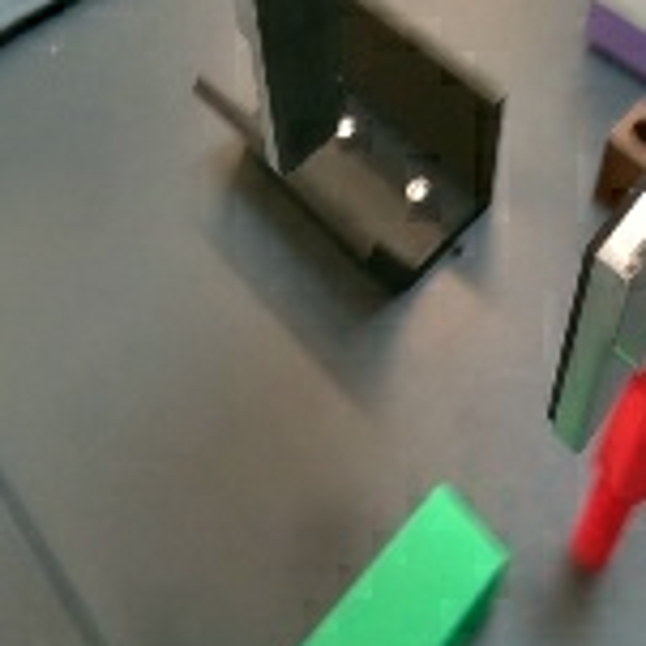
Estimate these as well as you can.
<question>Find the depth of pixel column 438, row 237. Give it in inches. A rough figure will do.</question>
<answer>About 12 in</answer>
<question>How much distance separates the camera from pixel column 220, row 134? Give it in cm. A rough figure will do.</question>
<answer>About 37 cm</answer>
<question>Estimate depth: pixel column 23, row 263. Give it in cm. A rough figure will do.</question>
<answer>About 33 cm</answer>
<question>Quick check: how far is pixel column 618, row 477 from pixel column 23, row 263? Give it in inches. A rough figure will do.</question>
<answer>About 11 in</answer>
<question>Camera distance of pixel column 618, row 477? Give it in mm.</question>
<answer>About 194 mm</answer>
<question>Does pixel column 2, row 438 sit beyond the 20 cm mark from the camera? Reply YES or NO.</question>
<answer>YES</answer>
